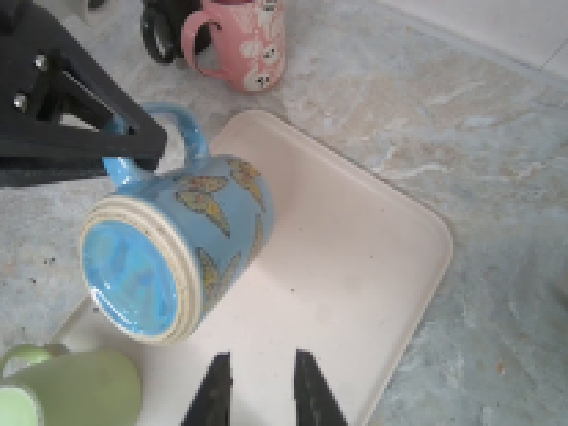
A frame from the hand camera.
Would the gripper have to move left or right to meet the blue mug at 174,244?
The blue mug at 174,244? left.
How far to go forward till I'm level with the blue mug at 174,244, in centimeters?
Approximately 6 cm.
